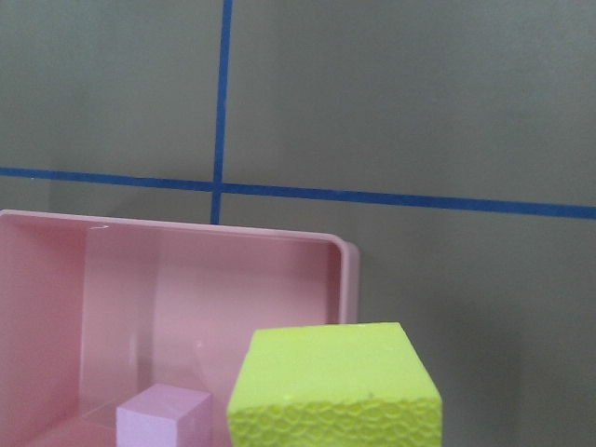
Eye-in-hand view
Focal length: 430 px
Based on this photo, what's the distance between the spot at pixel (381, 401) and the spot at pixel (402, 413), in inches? Around 0.3 inches.
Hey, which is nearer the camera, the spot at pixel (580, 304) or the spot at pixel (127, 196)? Going with the spot at pixel (580, 304).
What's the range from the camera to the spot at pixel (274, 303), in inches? 16.1 inches from the camera.
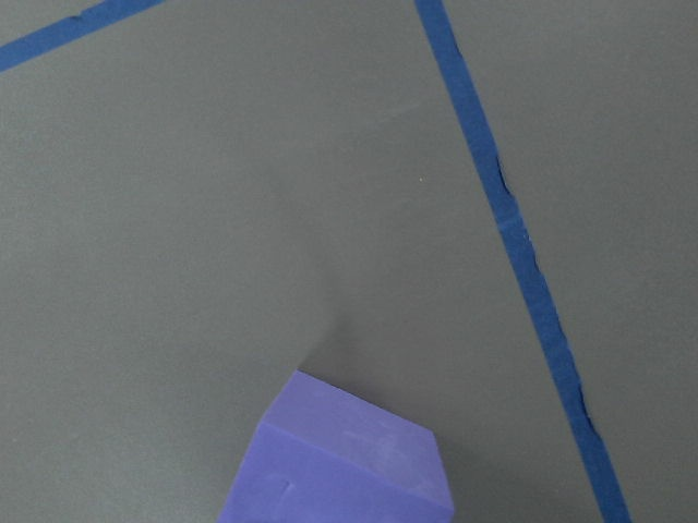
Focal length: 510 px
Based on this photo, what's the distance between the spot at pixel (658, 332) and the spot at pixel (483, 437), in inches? Around 3.1 inches.
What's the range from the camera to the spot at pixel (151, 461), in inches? 8.3 inches from the camera.
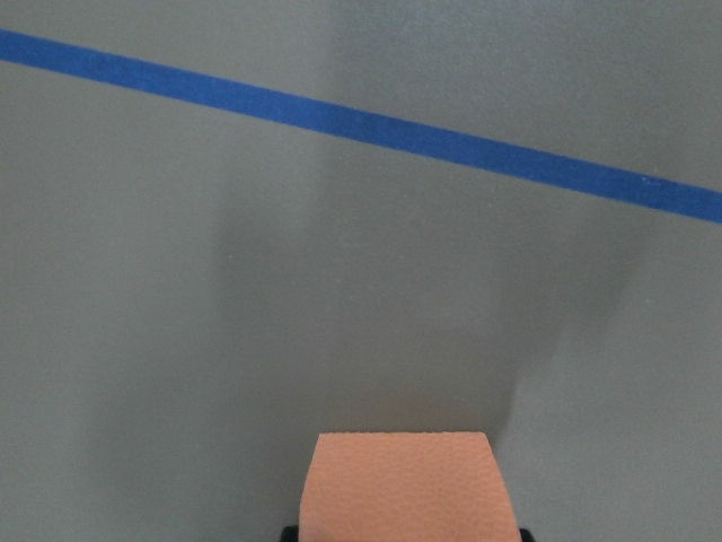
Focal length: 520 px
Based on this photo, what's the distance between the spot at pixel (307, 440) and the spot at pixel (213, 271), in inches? Around 2.8 inches.
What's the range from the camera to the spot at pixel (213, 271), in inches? 7.3 inches from the camera.
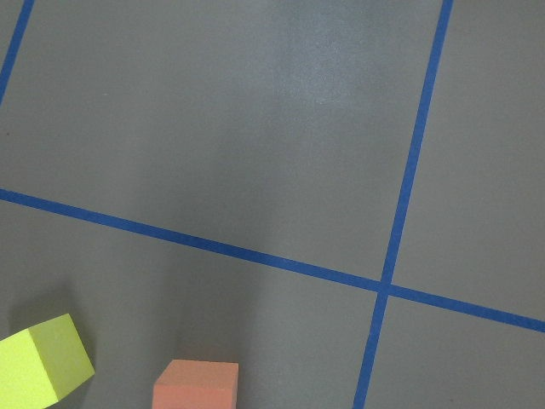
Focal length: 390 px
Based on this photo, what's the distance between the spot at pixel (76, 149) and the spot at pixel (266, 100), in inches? Around 7.3 inches.
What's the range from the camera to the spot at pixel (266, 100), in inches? 14.8 inches from the camera.
